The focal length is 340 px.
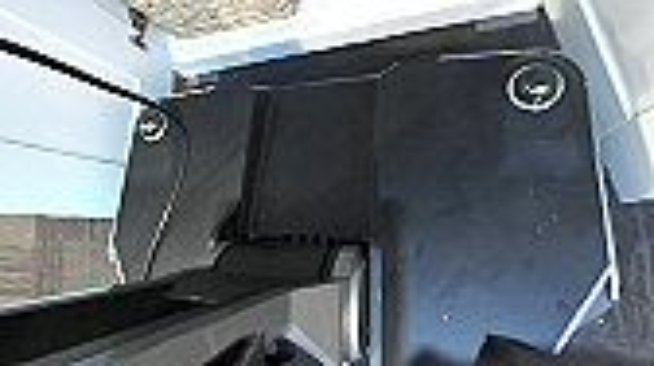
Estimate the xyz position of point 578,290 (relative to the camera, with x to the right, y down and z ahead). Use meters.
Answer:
(0.252, 0.101, 0.326)

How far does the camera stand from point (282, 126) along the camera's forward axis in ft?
1.713

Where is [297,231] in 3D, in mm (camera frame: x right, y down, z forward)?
(-27, 62, 457)

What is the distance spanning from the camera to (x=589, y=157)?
1.142ft

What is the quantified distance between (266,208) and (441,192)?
235 millimetres

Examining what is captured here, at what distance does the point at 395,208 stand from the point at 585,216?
18.8cm

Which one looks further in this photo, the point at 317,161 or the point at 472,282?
the point at 317,161

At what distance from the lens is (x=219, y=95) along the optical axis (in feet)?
1.740

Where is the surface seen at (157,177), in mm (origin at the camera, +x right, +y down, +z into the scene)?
(-249, -14, 527)

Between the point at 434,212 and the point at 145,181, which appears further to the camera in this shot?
the point at 145,181

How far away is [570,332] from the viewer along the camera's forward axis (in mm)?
320

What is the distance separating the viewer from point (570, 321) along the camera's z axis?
32.2 cm

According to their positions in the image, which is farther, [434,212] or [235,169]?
[235,169]

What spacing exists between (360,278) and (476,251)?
0.134 m

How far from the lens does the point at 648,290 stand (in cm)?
53.5

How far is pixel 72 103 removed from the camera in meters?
0.579

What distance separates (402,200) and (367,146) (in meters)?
0.103

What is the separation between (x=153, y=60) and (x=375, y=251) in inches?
26.37

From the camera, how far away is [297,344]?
254mm

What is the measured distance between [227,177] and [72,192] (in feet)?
0.981

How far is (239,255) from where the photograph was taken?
1.203 feet
